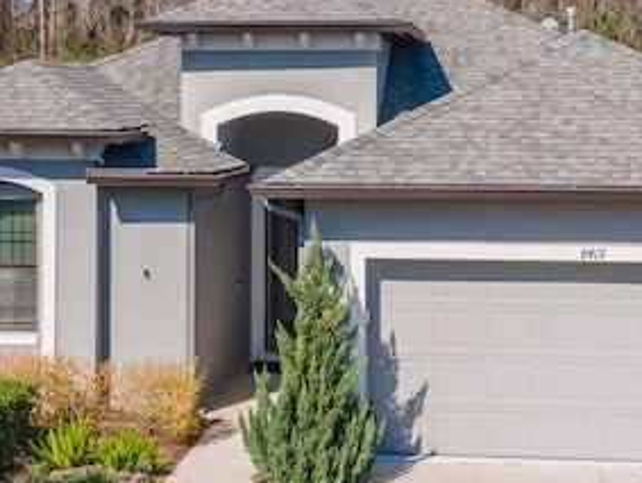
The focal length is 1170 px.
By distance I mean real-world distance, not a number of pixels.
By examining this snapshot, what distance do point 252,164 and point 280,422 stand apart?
223 inches

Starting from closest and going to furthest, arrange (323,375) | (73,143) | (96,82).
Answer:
(323,375)
(73,143)
(96,82)

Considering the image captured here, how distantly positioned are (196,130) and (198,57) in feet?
3.00

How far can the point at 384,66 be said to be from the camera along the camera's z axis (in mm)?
15280

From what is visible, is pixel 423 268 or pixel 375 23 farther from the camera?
pixel 375 23

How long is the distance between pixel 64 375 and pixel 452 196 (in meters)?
4.66

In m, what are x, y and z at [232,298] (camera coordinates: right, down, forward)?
(-1.15, 0.74, 15.24)

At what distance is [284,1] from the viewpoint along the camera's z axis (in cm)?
1495

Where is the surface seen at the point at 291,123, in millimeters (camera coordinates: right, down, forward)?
(-393, -1577, 15527)

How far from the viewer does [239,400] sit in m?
14.2

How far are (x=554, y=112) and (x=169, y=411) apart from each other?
16.9ft

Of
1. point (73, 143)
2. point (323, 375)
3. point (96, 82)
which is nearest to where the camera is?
point (323, 375)

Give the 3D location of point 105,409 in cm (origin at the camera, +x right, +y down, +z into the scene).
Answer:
(-234, 182, 1271)

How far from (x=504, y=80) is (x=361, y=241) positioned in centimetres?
294

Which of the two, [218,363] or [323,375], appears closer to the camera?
[323,375]

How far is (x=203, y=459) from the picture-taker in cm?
1176

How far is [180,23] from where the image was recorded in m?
14.2

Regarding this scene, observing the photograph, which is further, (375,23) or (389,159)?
(375,23)

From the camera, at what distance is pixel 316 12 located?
14539 mm

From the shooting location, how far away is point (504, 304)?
37.6 feet

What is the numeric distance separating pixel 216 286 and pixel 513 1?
84.4 ft

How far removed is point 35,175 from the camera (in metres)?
13.0

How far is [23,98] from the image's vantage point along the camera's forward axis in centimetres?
1363
